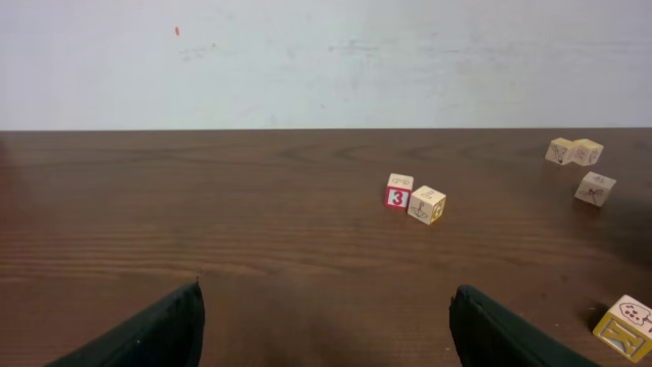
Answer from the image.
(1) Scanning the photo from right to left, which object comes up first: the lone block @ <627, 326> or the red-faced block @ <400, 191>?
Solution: the lone block
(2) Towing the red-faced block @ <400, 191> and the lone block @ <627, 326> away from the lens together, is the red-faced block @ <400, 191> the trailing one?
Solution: no
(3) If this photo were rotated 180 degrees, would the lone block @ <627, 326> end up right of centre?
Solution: no
